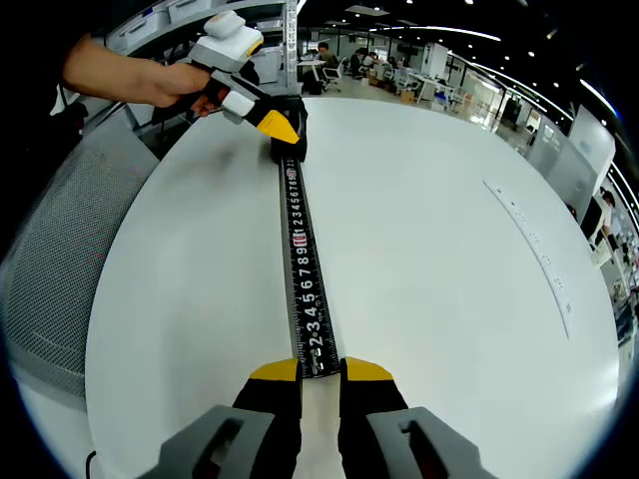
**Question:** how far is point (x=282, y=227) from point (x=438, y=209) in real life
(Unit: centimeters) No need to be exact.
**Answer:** Roughly 18 cm.

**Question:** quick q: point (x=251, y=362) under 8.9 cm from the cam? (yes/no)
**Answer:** No.

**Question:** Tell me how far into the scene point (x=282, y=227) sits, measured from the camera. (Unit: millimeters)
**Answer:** Roughly 189 mm.

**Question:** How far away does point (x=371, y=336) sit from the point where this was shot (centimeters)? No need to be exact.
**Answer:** Roughly 14 cm.

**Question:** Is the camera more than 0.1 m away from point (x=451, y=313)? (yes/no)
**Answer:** Yes.

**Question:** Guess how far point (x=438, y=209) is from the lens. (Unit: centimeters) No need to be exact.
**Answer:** Roughly 22 cm.

